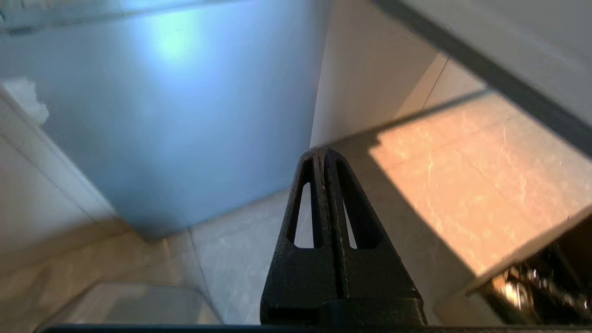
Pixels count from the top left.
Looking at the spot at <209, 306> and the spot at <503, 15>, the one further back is the spot at <209, 306>.
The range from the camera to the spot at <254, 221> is 107.4 centimeters.
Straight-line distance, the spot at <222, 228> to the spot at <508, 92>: 93.6 centimeters.
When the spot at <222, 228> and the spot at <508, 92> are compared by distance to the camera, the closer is the spot at <508, 92>.
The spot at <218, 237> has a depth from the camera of 104.0 centimeters.
